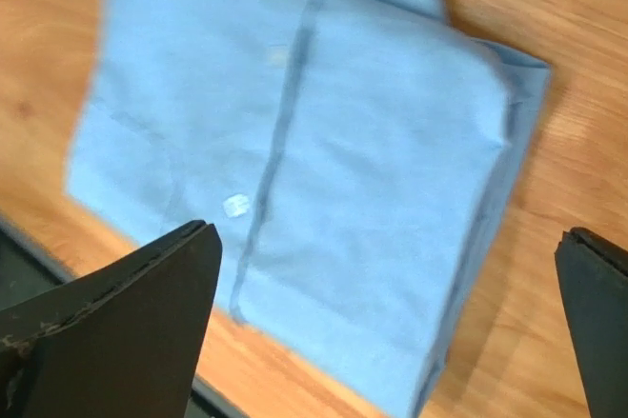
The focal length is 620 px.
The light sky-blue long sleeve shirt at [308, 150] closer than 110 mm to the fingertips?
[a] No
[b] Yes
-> [a]
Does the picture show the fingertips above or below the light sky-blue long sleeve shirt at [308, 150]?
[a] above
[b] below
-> [b]
